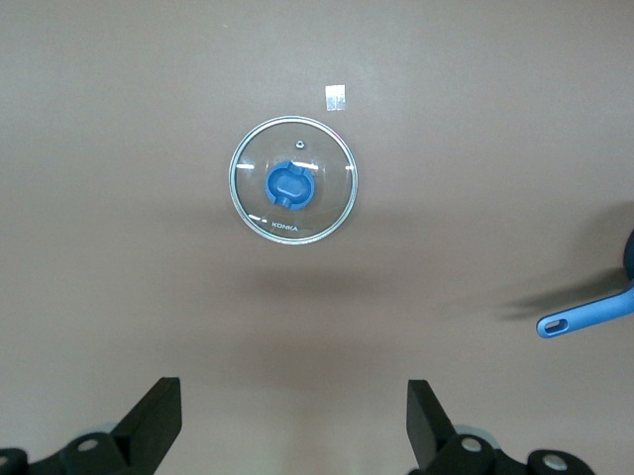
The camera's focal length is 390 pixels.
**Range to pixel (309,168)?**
0.509 m

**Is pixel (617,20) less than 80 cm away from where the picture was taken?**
yes

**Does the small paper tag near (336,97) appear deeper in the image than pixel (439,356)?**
no

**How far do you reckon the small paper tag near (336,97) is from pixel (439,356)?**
0.404 m

